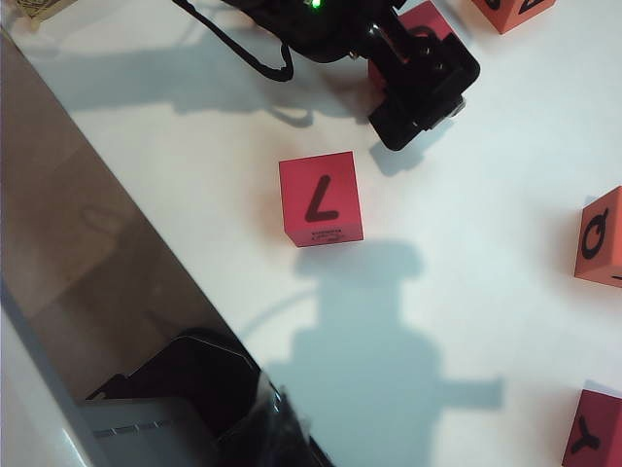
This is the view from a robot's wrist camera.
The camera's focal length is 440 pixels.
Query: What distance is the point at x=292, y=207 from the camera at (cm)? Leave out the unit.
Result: 28.9
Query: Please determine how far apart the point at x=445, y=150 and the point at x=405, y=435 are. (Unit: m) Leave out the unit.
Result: 0.206
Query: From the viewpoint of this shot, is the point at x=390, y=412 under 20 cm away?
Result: nope
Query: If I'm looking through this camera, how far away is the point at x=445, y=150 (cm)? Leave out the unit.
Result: 34.0
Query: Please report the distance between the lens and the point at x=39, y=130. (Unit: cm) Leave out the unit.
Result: 129.2
